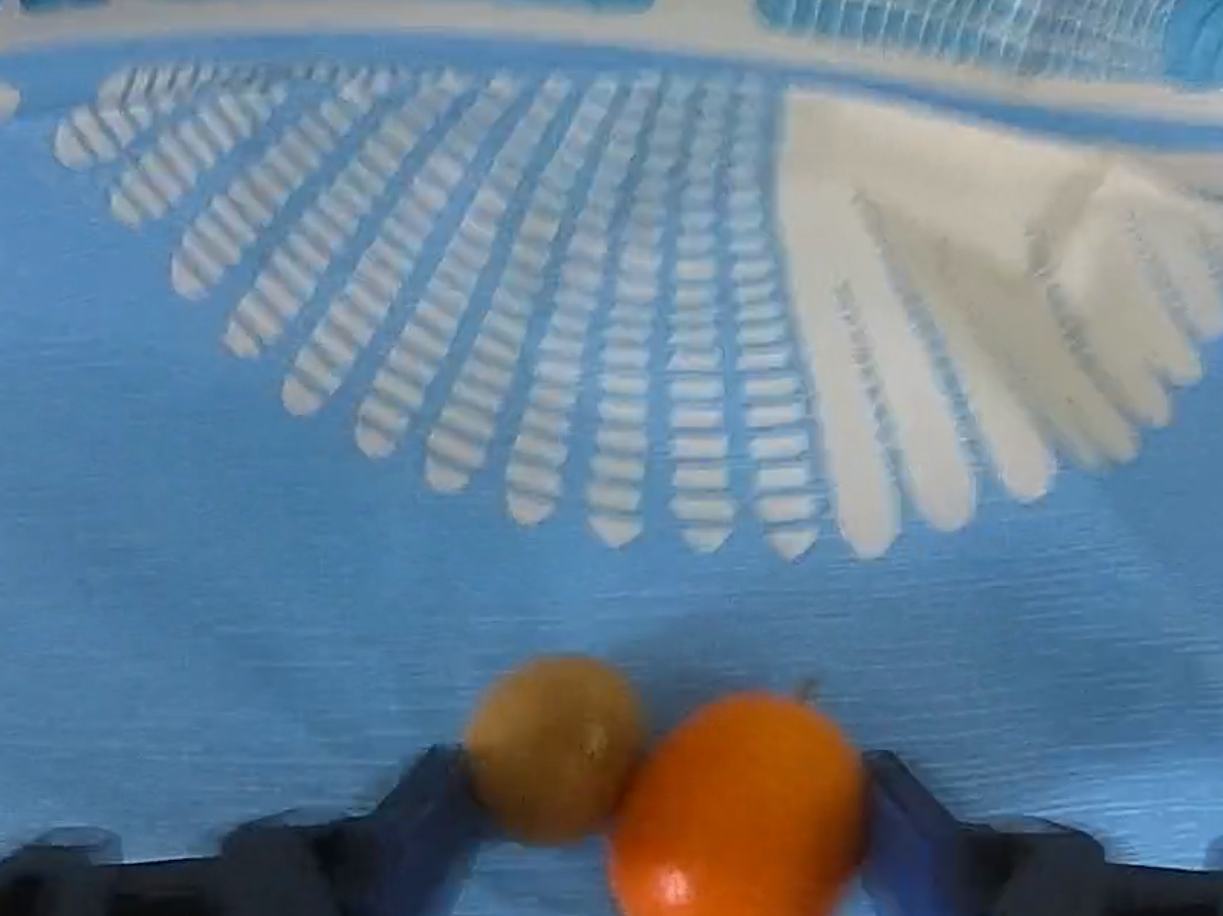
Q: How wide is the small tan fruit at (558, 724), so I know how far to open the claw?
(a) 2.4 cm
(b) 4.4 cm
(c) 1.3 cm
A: a
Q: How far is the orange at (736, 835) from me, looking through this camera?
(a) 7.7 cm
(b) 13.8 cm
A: b
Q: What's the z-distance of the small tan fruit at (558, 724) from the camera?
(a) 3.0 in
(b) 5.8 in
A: b
